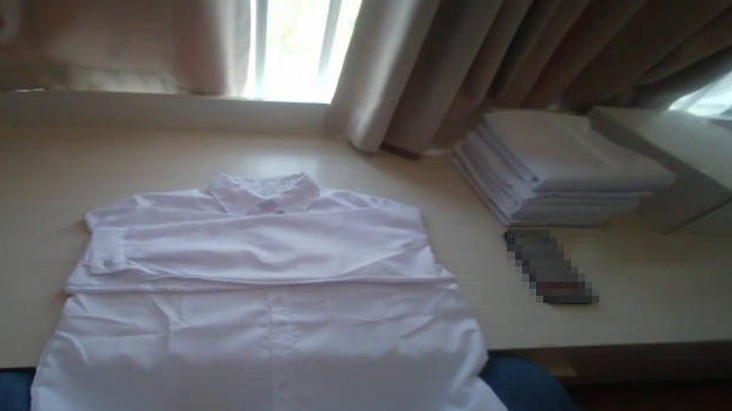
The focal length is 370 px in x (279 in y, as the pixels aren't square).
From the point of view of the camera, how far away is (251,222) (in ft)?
1.766

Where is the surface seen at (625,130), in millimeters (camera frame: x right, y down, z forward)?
(480, -188, 831)

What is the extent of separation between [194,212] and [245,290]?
0.189m

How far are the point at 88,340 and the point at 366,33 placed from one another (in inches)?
27.81

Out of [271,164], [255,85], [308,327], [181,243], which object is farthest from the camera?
[271,164]

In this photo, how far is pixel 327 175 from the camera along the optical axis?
0.897 meters

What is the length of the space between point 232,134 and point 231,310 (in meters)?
0.589

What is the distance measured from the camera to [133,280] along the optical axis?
16.18 inches

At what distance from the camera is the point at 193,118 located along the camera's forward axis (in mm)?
777

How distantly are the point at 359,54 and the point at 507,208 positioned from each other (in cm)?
43.2

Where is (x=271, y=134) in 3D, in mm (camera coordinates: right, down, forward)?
(-218, -216, 829)

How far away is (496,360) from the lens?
457 mm

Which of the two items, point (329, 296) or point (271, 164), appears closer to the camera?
point (329, 296)

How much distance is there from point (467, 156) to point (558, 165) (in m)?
0.189

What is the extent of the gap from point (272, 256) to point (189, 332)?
6.43 inches

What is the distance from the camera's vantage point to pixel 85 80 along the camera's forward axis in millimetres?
666

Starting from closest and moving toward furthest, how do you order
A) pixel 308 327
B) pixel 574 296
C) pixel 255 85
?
pixel 308 327
pixel 574 296
pixel 255 85

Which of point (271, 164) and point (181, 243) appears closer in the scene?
point (181, 243)

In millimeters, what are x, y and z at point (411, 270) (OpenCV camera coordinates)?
(58, 118, 523)

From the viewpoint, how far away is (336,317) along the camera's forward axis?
44.7 centimetres

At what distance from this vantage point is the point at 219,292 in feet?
1.406

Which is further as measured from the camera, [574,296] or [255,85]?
[255,85]

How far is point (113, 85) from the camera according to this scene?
0.676 m
